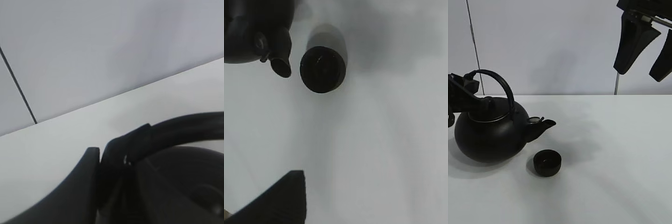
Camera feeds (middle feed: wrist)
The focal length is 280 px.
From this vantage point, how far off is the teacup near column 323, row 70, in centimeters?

Maybe 32.4 cm.

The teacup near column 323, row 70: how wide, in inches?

Around 1.9 in across.

